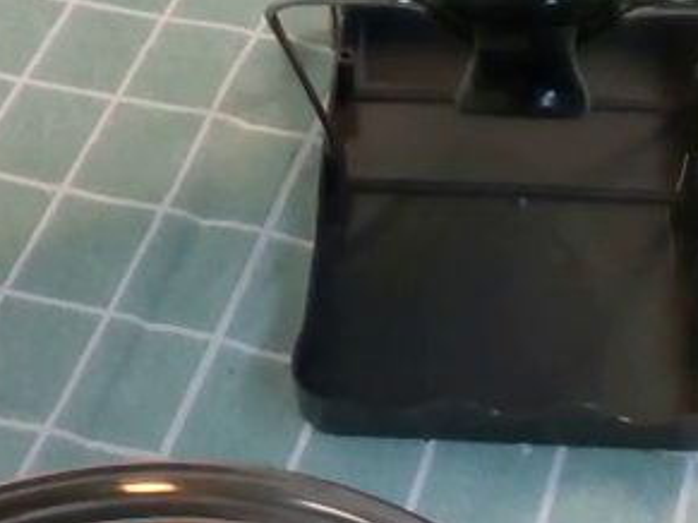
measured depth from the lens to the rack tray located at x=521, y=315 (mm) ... 514
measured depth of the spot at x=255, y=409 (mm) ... 496
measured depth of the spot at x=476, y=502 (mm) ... 468
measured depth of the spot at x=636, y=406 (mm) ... 487
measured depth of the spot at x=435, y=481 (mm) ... 474
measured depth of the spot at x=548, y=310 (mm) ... 515
